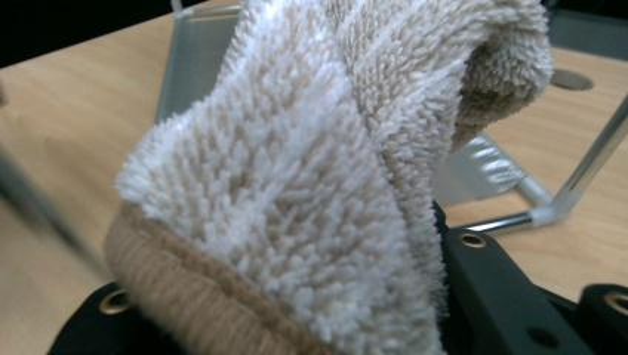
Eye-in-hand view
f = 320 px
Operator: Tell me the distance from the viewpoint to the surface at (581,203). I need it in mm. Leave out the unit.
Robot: 218
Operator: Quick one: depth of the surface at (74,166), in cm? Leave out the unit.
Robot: 25.1
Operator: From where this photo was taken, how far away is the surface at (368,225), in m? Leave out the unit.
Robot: 0.060
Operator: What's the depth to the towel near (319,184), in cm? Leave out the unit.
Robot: 6.0
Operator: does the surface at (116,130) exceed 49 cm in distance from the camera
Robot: nope
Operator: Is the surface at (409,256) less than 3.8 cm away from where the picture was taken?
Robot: nope
